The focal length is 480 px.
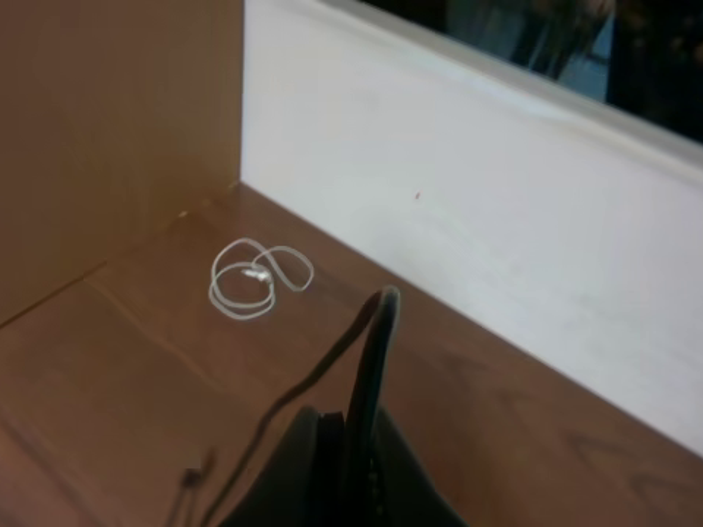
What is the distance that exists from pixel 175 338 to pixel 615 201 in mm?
608

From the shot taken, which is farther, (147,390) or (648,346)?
(648,346)

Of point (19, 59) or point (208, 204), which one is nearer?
point (19, 59)

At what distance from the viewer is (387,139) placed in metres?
0.71

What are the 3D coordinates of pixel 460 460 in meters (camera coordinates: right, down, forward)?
(0.143, 0.259, 0.625)

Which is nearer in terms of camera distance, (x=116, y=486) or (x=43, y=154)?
(x=116, y=486)

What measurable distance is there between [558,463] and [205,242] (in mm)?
637

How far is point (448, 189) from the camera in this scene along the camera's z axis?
69.6cm

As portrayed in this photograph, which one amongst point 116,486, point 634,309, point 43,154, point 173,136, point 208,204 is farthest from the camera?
point 208,204

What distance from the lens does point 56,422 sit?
563 mm

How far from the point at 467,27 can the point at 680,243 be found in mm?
372

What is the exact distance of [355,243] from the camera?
85.9cm

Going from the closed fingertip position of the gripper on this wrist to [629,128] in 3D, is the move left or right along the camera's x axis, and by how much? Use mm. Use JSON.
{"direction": "right", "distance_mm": 324}

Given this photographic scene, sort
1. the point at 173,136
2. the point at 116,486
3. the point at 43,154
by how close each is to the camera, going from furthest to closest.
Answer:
the point at 173,136
the point at 43,154
the point at 116,486

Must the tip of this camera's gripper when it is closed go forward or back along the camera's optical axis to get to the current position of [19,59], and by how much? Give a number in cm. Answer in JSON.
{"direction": "forward", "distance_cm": 39.2}

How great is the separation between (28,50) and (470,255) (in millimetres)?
615

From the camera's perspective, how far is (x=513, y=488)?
24.10 inches

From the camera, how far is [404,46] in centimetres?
62.0

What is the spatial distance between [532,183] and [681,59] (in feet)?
0.66

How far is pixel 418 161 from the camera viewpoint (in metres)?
0.70

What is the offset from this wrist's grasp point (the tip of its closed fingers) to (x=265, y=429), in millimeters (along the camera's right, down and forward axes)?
(-107, 179, 511)

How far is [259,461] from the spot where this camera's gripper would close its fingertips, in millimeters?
535

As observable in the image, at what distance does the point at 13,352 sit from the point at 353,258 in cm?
52.3

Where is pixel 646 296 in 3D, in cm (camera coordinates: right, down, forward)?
(38.3, 4.3, 61.8)

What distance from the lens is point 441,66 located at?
23.96 inches

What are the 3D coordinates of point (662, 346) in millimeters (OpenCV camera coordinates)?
(418, 111, 641)

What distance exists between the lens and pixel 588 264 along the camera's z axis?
63.9cm
